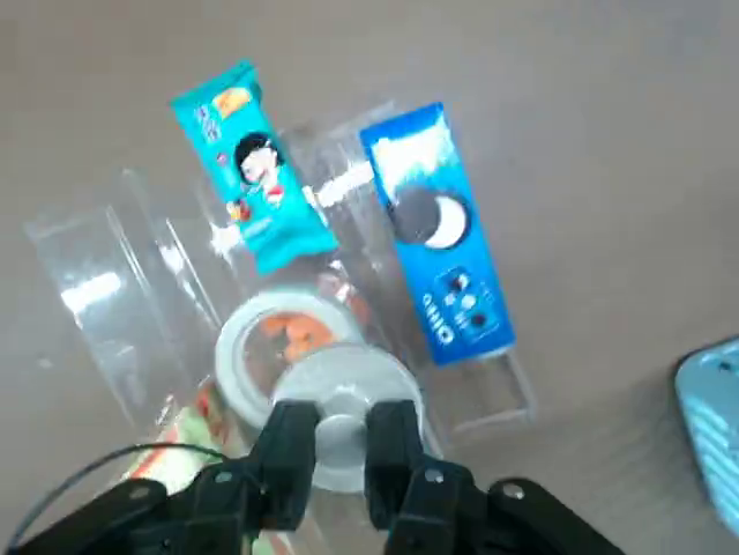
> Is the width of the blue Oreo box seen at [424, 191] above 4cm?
Yes
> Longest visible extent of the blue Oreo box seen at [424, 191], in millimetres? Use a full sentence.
From one end to the other, the blue Oreo box seen at [424, 191] is roughly 173mm.
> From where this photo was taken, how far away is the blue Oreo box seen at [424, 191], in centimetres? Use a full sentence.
The depth of the blue Oreo box seen at [424, 191] is 30.3cm.
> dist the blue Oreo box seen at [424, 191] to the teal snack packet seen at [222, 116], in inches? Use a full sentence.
As the crow flies, the blue Oreo box seen at [424, 191] to the teal snack packet seen at [222, 116] is 5.3in.
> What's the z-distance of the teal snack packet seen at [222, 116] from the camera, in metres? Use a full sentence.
The teal snack packet seen at [222, 116] has a depth from the camera of 0.266m.
